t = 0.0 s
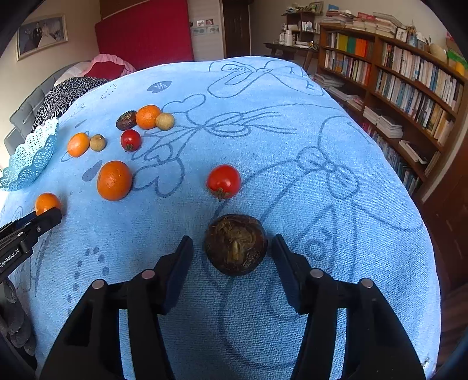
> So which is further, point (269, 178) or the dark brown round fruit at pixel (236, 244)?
Point (269, 178) sits farther back.
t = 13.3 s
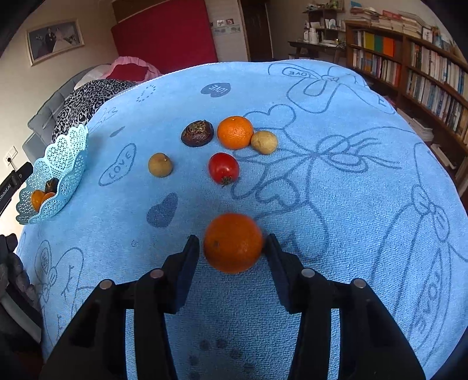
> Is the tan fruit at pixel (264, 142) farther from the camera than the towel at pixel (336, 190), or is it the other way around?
Farther: the tan fruit
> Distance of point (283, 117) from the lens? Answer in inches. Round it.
Approximately 9 in.
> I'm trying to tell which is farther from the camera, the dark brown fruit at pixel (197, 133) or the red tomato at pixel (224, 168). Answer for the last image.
The dark brown fruit is further.
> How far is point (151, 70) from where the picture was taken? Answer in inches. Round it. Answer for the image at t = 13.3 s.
It's 64 in away.
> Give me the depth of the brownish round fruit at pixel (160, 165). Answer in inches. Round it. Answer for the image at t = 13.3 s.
Looks like 7 in.
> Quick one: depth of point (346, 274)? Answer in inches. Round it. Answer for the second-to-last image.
It's about 4 in away.
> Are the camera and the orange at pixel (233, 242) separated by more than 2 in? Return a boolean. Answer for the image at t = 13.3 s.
True
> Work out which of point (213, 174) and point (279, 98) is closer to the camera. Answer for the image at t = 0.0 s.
Should be point (213, 174).
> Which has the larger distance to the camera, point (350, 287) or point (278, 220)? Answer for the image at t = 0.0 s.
The more distant is point (278, 220).
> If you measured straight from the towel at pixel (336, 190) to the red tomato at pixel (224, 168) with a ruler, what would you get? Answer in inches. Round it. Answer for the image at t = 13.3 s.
Roughly 4 in in a straight line.
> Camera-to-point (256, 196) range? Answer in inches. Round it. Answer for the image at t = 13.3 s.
Depth: 6 in.
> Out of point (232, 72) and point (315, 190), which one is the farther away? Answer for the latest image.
Point (232, 72) is the farther one.
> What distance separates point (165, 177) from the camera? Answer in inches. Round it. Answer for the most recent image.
I'd estimate 7 in.
